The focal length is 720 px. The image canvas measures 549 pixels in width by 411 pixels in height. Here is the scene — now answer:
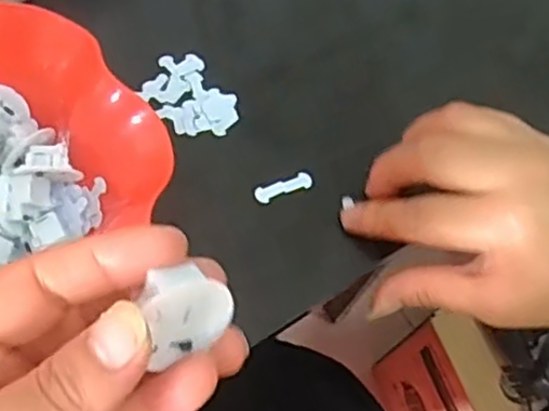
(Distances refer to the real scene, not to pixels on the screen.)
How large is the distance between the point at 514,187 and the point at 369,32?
0.507 ft

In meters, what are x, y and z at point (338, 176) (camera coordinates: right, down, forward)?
(0.034, -0.016, 0.393)

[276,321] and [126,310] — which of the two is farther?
[276,321]

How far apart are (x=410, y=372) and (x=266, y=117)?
651 mm

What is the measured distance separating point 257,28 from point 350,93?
0.067 m

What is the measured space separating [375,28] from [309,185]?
11.8cm

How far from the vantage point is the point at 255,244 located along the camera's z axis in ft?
1.211

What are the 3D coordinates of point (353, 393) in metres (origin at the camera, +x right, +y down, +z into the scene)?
(0.058, 0.138, 0.554)

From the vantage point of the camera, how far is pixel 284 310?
34.8 cm

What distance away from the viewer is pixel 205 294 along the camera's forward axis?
20.8 cm

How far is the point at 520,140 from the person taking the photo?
0.340 meters

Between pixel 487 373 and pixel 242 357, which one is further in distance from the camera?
pixel 487 373

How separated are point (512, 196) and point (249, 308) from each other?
129 mm

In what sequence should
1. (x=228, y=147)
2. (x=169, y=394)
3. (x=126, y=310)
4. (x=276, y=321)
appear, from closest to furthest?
(x=126, y=310) < (x=169, y=394) < (x=276, y=321) < (x=228, y=147)

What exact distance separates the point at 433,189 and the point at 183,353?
176 millimetres

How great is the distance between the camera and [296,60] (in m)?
0.422

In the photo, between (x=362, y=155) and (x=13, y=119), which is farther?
(x=362, y=155)

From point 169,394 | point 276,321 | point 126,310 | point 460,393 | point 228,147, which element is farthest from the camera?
point 460,393

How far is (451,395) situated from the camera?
85.7 cm

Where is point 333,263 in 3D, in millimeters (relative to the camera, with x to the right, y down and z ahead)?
(29, 29, 368)

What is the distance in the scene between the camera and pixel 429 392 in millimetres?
923

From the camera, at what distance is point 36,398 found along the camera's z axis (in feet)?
0.591

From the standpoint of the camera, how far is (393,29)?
17.31 inches
